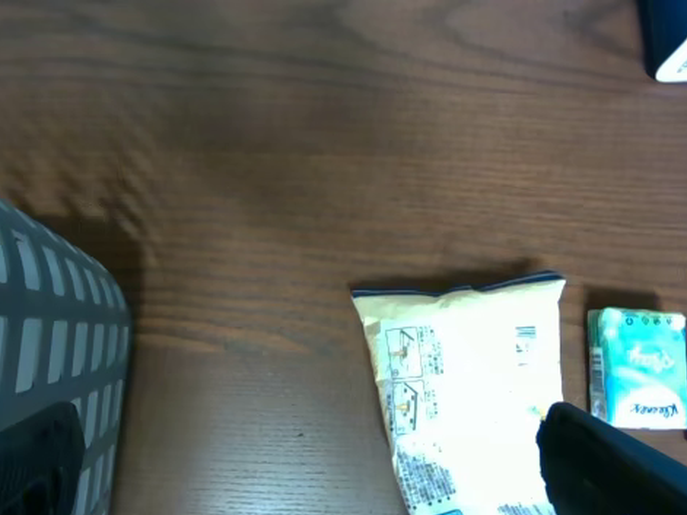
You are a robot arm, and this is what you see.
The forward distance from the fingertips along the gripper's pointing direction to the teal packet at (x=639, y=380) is 0.16 meters.
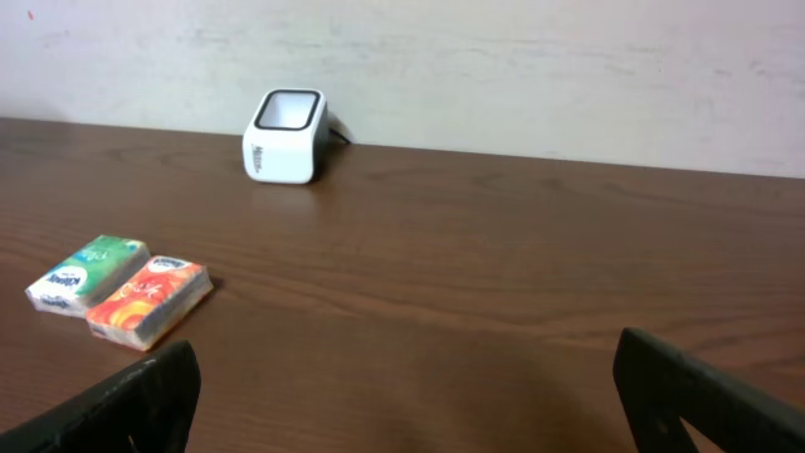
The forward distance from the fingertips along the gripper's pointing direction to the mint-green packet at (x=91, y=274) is 0.20 meters.
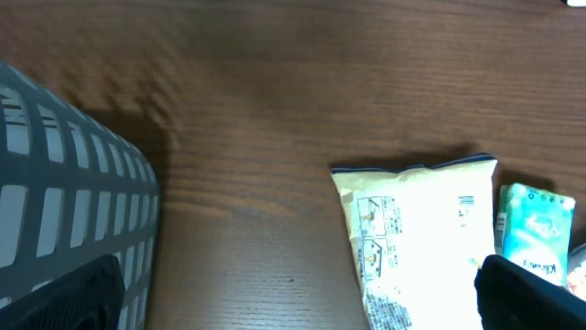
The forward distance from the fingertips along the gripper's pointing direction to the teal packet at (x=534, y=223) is 0.17 meters.
